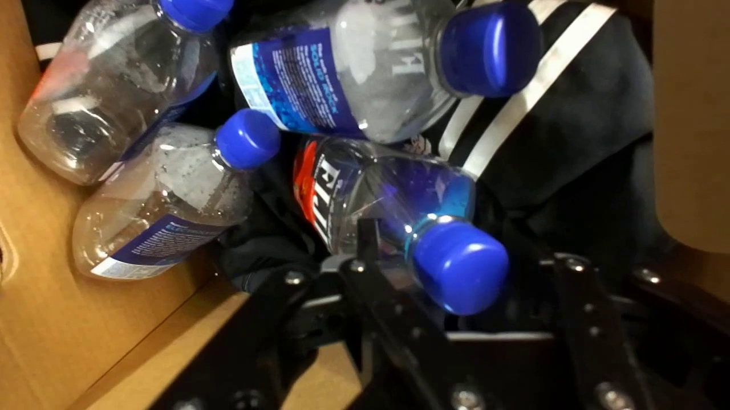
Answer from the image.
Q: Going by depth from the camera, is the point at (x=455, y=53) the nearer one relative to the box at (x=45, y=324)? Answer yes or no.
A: Yes
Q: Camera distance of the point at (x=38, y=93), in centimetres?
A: 25.0
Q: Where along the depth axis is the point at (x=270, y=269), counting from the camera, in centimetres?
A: 35.4
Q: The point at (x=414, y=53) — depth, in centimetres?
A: 16.1
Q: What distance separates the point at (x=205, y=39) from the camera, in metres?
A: 0.227
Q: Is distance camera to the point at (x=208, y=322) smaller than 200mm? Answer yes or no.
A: No
